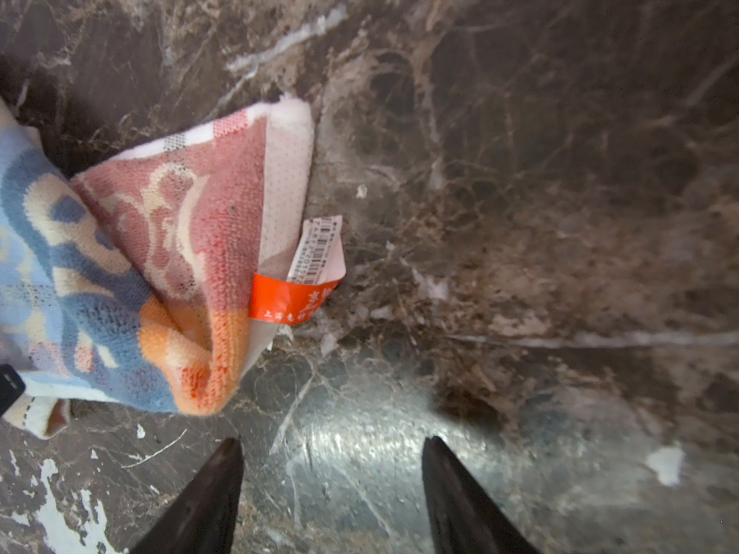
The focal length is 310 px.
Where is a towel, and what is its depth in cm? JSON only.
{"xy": [99, 275], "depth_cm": 12.0}
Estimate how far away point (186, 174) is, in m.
0.121
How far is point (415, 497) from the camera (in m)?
0.116
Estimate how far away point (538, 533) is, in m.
0.102
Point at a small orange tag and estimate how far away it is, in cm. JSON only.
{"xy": [284, 303], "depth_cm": 10.5}
